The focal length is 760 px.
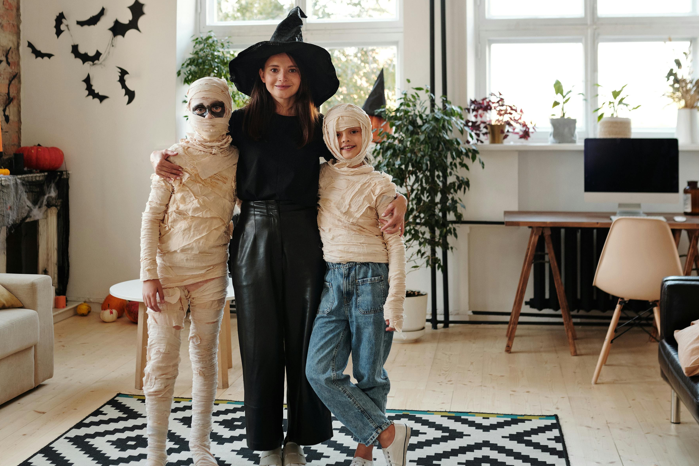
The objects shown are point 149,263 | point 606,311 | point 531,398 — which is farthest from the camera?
point 606,311

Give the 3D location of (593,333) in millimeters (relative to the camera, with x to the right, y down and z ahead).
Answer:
(1476, 611, 4674)

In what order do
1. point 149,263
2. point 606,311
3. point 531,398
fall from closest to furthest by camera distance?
1. point 149,263
2. point 531,398
3. point 606,311

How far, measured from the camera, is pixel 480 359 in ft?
13.4

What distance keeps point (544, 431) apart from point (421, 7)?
2.83 metres

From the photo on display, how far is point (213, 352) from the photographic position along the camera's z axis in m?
2.53

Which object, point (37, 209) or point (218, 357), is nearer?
point (218, 357)

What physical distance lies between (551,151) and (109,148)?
9.45ft

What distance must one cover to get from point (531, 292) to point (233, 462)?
9.25 feet

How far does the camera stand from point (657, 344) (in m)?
4.43

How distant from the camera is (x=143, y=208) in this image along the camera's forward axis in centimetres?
495

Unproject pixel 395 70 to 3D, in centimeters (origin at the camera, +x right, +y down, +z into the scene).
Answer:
(31, -109, 510)

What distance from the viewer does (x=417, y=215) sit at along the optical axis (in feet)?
14.6

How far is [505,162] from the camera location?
4.80 metres

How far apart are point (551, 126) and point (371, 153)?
5.76 ft

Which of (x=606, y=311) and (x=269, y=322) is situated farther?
(x=606, y=311)

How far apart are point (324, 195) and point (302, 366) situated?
554mm

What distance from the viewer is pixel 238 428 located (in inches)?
118

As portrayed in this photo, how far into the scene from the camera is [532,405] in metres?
3.34

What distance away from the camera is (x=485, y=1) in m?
5.05

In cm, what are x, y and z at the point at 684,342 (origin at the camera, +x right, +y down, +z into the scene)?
(115, 37, 267)

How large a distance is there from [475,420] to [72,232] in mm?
3209

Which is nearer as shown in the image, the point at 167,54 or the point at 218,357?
the point at 218,357
